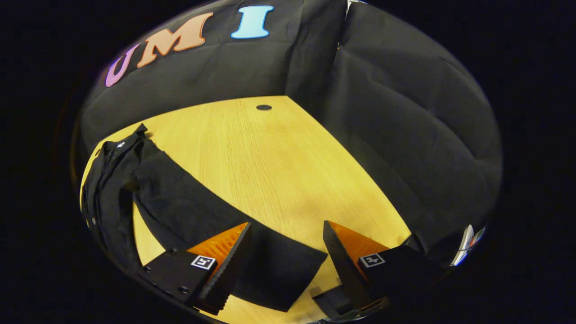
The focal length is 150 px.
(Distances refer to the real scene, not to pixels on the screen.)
Q: How much is the distance from the spot at pixel (408,137) to the spot at pixel (308,147)?
A: Around 55.9 centimeters.
Q: Answer this for the image: the spot at pixel (227,172) closer to the camera than the spot at pixel (245,153)? Return a boolean.
A: True
Q: Could you work out the distance between the spot at pixel (287,218) and the spot at pixel (227,172)?
A: ~12.8 centimeters
Q: Which has more distance from the camera: the spot at pixel (287,218) or the spot at pixel (408,137)?
A: The farther one is the spot at pixel (408,137).
Q: Report the point-to-point distance between the spot at pixel (221,142) and the spot at pixel (166,148).
A: 14.6 centimeters
Q: What depth would a depth sensor at the camera report for the spot at pixel (308,147)?
A: It's about 31.0 centimeters away.
Q: What distance separates the spot at pixel (221,142) from the camera?
A: Estimated at 29.1 centimeters.
Q: How far back from the lens is the spot at pixel (166,148)?
A: The depth is 25.7 centimeters.
